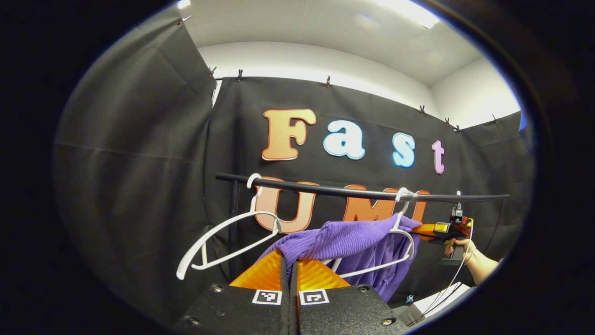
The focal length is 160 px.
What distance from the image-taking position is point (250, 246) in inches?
12.29

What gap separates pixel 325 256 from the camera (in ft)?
0.389

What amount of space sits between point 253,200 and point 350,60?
1.572 metres

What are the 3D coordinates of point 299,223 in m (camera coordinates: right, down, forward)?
(0.012, 0.294, 0.707)

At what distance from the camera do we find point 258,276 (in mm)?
82

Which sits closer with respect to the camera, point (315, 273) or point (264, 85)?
point (315, 273)

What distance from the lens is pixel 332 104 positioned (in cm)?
81.9

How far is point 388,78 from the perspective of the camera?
1099mm

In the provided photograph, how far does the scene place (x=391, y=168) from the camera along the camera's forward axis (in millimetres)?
778

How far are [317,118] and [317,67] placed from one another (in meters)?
0.663

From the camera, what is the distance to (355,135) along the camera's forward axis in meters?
0.793

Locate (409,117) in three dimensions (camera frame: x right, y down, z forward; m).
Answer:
(0.779, -0.392, 0.860)

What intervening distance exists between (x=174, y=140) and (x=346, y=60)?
151.0cm

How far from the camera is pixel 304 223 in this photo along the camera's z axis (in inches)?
27.87

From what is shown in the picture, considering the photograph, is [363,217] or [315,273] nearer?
[315,273]

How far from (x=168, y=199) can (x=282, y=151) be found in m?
0.551

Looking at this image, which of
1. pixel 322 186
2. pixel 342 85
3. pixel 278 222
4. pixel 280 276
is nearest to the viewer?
pixel 280 276

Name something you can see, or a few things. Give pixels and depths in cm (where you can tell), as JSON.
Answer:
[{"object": "black rail", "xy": [352, 192], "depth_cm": 27.6}, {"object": "purple garment", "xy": [342, 242]}, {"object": "empty hanger", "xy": [221, 239]}, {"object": "white hanger", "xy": [403, 234]}]
